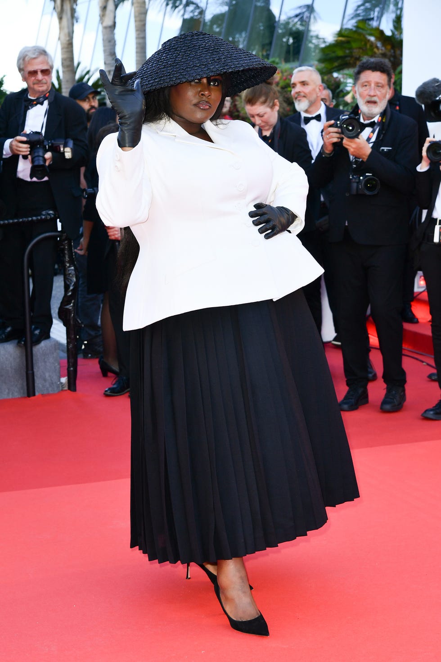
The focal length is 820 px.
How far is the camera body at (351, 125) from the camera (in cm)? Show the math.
Endpoints: (339, 116), (360, 134)
True span ≈ 15.4 cm
Apparent span = √((360 - 339)² + (134 - 116)²) = 28 px
Depth = focal length × true span / apparent span = 820 × 15.4 / 28 = 451.0 cm
